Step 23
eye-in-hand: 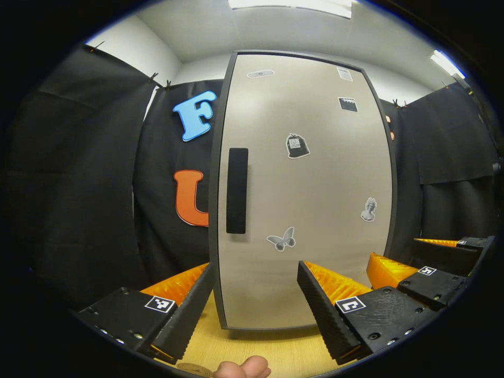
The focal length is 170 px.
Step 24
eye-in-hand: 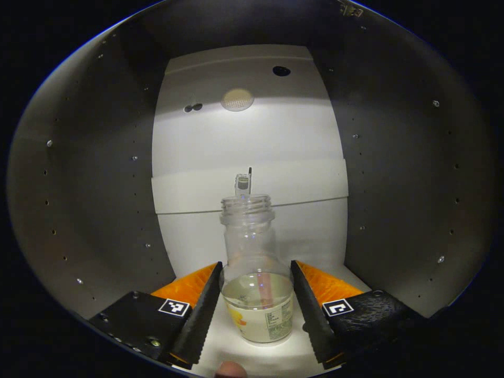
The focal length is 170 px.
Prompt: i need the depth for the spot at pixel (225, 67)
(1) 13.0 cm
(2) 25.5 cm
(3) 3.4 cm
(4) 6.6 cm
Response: 2

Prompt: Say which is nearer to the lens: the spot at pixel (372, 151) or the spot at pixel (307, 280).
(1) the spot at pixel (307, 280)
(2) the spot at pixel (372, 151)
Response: 1

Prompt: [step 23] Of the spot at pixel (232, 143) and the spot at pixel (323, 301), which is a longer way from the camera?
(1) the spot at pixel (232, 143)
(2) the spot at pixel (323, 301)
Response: 1

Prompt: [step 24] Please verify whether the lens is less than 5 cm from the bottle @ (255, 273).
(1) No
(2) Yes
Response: 1

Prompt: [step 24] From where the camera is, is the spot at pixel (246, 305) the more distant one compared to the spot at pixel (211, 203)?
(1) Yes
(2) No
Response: 2

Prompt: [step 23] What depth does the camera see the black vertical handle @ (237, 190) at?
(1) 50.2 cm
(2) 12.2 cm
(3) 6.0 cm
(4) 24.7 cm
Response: 4

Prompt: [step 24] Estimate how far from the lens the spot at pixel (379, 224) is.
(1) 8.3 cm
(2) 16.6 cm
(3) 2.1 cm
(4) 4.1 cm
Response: 2

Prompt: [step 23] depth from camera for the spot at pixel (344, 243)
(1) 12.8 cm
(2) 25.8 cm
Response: 2

